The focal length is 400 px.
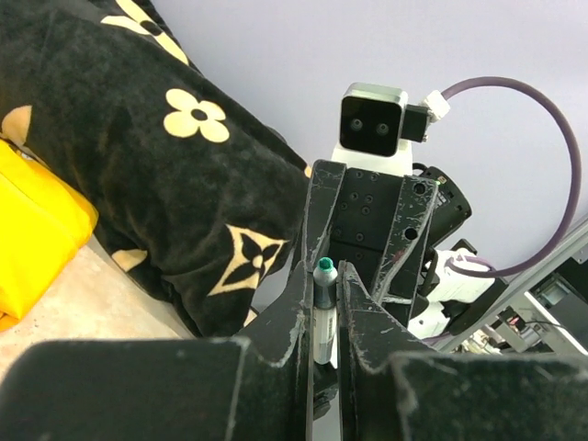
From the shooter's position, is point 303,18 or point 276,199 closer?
point 276,199

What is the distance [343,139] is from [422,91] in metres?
0.51

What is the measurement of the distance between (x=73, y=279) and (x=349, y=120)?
437mm

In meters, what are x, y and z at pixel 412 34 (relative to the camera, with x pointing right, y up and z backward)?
(0.213, 0.334, -0.693)

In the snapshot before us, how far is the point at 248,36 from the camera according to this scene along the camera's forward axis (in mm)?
745

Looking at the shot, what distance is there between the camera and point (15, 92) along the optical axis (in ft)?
1.82

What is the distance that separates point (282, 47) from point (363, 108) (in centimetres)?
54.2

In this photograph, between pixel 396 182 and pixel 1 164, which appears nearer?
pixel 396 182

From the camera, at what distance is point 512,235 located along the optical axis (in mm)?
746

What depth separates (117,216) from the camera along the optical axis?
60.3 cm

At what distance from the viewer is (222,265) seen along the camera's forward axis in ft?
1.92

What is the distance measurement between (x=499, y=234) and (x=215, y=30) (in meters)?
0.67

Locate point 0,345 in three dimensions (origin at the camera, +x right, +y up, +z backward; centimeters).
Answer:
(-28.5, -12.2, -40.7)

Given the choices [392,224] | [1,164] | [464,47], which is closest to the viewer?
[392,224]

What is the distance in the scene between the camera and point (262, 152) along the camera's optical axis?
67.0 cm

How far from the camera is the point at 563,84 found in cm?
66.6

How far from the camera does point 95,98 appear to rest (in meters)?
0.56

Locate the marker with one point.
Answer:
(325,317)
